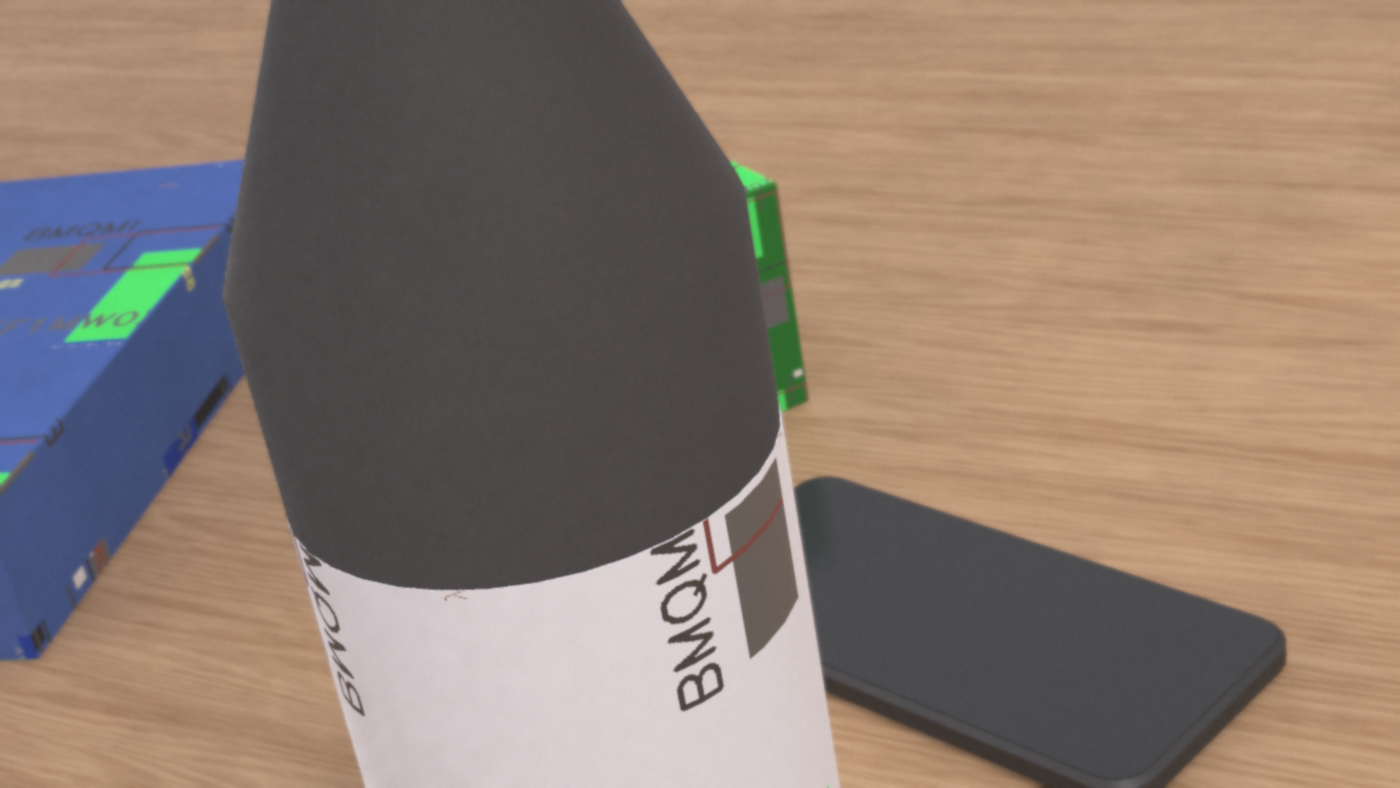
What depth would a depth sensor at the camera report for the phone located at (1021,643)? Tell me briefly. It's 48.8 cm away.
I need to know which is nearer the camera, the surface at (26,280) or the surface at (422,762). Tell me briefly. Pretty sure it's the surface at (422,762).
What is the Euclidean distance between the surface at (26,280) and the phone located at (1021,643)? Tell me briefly. Best guess: 36.9 cm.
Depth check: which is nearer the camera, the surface at (987,337) or the surface at (268,21)? Tell me briefly. The surface at (268,21) is closer to the camera.
Tell me the distance from the camera to the surface at (790,265). Tell me briefly. Approximately 71.6 cm.
From the surface at (522,55), how far is the surface at (268,21)? Tell me briefly. 3.8 cm or so.
The surface at (987,337) to the surface at (563,221), how far? Tell me briefly. Best guess: 39.8 cm.
